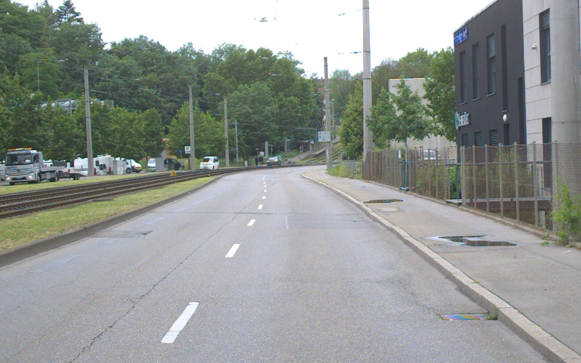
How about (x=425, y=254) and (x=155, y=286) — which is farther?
(x=425, y=254)

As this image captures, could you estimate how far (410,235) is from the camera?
81.7 feet

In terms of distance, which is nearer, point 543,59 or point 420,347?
point 420,347

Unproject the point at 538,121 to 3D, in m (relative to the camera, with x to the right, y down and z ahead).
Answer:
(8.56, -2.06, 44.26)

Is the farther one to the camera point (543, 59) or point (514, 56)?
point (514, 56)

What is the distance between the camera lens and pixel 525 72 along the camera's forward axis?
154 ft

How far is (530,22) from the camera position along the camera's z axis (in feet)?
148

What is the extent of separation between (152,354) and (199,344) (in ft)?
2.29

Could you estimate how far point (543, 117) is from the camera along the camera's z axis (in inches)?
1713

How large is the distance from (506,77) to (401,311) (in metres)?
40.7

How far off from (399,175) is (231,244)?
112 feet

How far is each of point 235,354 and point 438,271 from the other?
8021mm

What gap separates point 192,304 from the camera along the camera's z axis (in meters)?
13.6

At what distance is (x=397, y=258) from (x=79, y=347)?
982 centimetres

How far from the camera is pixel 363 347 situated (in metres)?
10.5

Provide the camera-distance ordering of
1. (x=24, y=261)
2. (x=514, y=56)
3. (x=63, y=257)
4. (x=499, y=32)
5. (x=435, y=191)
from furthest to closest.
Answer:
1. (x=499, y=32)
2. (x=514, y=56)
3. (x=435, y=191)
4. (x=63, y=257)
5. (x=24, y=261)

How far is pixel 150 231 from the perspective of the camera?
2613 cm

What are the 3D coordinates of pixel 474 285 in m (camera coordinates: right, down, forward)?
(2.20, 1.23, 15.33)

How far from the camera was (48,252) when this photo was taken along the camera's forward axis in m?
20.1

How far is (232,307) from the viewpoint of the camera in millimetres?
13300

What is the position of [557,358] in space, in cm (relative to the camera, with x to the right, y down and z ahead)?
(208, 137, 997)

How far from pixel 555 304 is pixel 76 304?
4.94 m

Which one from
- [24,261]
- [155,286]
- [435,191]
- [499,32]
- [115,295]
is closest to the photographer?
[115,295]
